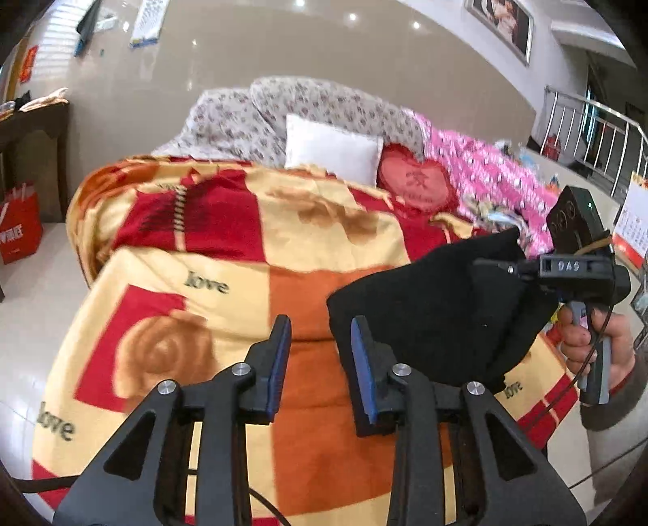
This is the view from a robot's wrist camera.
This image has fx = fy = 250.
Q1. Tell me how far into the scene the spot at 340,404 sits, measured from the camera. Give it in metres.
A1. 0.201 m

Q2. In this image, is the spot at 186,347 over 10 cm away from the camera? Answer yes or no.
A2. yes

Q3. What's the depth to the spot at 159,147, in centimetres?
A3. 74.8 cm

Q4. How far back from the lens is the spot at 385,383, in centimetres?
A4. 7.5 cm

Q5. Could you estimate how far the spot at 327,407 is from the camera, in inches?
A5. 7.7 in

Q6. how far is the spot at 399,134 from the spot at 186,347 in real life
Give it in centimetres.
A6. 117.9 cm

